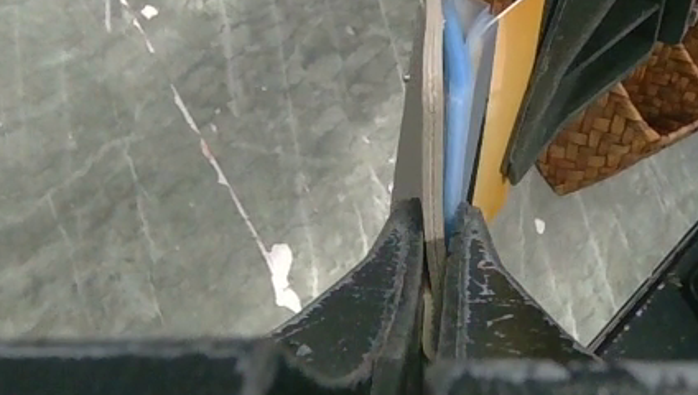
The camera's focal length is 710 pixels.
> What's the spatial distance between the yellow credit card near (512, 84) and the point at (591, 315)?
A) 25.1 centimetres
B) 6.2 centimetres
C) 12.5 centimetres
A
> Please report the distance between the lens and the yellow credit card near (512, 84).
A) 14.2 centimetres
B) 30.9 centimetres
C) 21.0 centimetres
D) 9.7 centimetres
C
> Depth-wise, the point at (591, 315) or the point at (152, 188): which comes first?
A) the point at (152, 188)
B) the point at (591, 315)
A
> What's the range from the camera to the point at (180, 247)?
A) 12.8 centimetres
B) 19.5 centimetres
C) 29.9 centimetres
C
